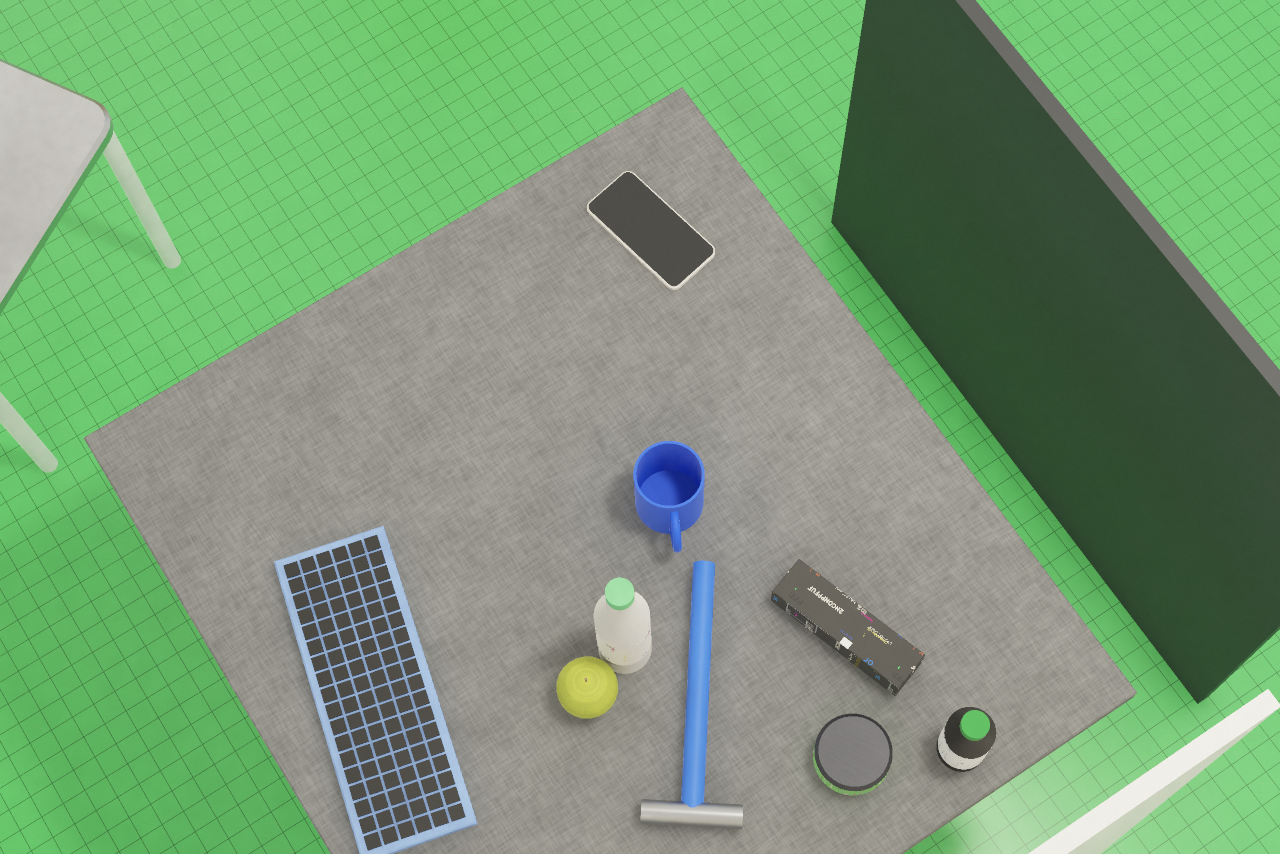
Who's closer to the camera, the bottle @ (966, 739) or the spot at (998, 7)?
the bottle @ (966, 739)
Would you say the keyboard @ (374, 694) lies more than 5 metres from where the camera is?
nope
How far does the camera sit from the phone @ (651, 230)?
about 2.52 metres
